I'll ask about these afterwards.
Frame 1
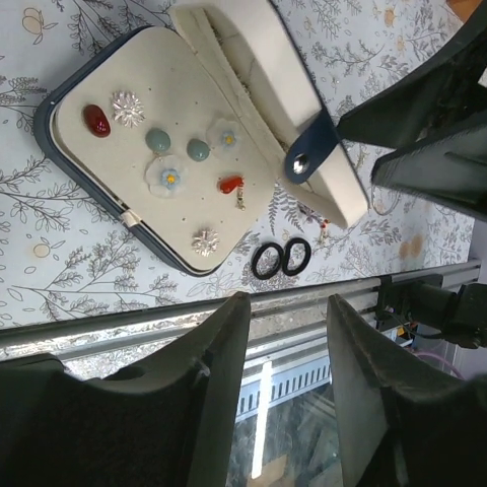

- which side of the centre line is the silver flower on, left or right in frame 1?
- left
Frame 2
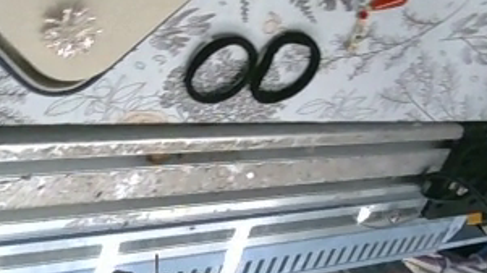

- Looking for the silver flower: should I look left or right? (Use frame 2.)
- left
